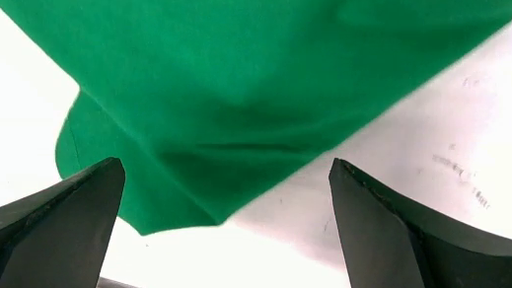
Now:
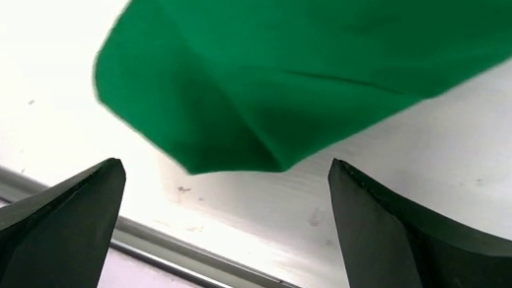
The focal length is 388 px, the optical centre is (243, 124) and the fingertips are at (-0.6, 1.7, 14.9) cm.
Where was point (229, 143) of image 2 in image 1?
[169, 206]
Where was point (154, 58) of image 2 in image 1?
[101, 142]
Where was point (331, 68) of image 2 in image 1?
[239, 139]
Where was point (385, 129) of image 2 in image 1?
[301, 179]
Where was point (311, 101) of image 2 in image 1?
[229, 166]
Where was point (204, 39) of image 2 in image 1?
[132, 129]
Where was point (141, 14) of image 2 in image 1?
[85, 108]
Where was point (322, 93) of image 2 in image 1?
[237, 159]
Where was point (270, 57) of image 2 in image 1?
[186, 135]
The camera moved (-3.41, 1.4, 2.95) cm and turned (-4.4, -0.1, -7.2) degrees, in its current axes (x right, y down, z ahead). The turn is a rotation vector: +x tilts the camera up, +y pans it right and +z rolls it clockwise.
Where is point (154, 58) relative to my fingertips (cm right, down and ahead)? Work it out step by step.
Match in image 1: (101, 142)
Lens distortion: small
With the camera's turn undone = (101, 142) rotated by (4.4, 0.1, 7.2) degrees = (102, 94)
Shift in x = 102 − 154 = -52 px
Pixels from centre = 102 − 243 = -141 px
Depth = (focal length × move right − pixels from centre × move ahead) / shift = (388 × (-3.41) − (-141) × 2.95) / (-52) = (-1323.08 − (-415.95)) / (-52) = -907.13 / (-52) = 17.4 cm
Right of the camera = (x − centre x) × depth / focal length = (154 − 243) × 17.4 / 388 = -4.0 cm
Down from the camera = (y − centre y) × depth / focal length = (58 − 124) × 17.4 / 388 = -3.0 cm
Offset = (right, down, depth) − fingertips = (-4.0, -3.0, 17.4) − (-0.6, 1.7, 14.9) = (-3.4, -4.7, 2.5) cm
Is that point where the fingertips would close? no
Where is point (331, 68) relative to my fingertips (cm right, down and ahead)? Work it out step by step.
Match in image 1: (239, 139)
Lens distortion: small
With the camera's turn undone = (239, 139) rotated by (4.4, 0.1, 7.2) degrees = (240, 109)
Shift in x = 240 − 331 = -91 px
Pixels from centre = 240 − 243 = -3 px
Depth = (focal length × move right − pixels from centre × move ahead) / shift = (388 × (-3.41) − (-3) × 2.95) / (-91) = (-1323.08 − (-8.85)) / (-91) = -1314.23 / (-91) = 14.4 cm
Right of the camera = (x − centre x) × depth / focal length = (331 − 243) × 14.4 / 388 = 3.3 cm
Down from the camera = (y − centre y) × depth / focal length = (68 − 124) × 14.4 / 388 = -2.1 cm
Offset = (right, down, depth) − fingertips = (3.3, -2.1, 14.4) − (-0.6, 1.7, 14.9) = (3.9, -3.8, -0.5) cm
Is that point where the fingertips would close? no
